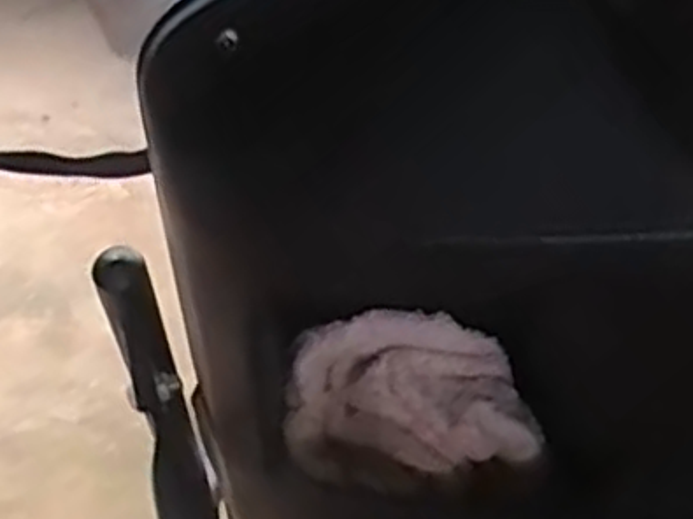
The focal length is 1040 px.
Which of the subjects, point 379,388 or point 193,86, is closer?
point 193,86

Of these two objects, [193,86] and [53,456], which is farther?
[53,456]

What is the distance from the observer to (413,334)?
44.6 cm

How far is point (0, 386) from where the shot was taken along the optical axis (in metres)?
1.46

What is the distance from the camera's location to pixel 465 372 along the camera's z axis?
17.73 inches

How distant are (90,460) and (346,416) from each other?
3.177 feet

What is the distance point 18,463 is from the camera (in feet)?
4.33

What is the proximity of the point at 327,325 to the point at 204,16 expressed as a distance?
20.6cm

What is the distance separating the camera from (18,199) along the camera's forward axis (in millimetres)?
1822

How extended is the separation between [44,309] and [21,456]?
34.5cm

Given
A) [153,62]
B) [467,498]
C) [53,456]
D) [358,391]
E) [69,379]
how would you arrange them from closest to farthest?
[153,62] < [467,498] < [358,391] < [53,456] < [69,379]

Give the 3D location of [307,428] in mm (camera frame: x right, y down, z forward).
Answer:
(-16, 71, 440)

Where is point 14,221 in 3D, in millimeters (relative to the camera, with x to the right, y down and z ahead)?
(-585, -67, 1797)

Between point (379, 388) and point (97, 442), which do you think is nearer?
point (379, 388)

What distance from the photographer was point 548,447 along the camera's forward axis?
17.09 inches

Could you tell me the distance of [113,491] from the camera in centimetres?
128.7

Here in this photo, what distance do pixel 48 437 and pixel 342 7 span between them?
1.20 m

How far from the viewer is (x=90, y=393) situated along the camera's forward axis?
146.0 centimetres

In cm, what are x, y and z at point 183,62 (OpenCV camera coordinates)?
(-4.2, -5.1, 26.6)

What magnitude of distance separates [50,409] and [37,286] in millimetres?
315

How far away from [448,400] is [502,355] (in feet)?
0.15

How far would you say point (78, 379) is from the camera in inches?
58.27

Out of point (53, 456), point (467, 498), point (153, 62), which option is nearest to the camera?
point (153, 62)
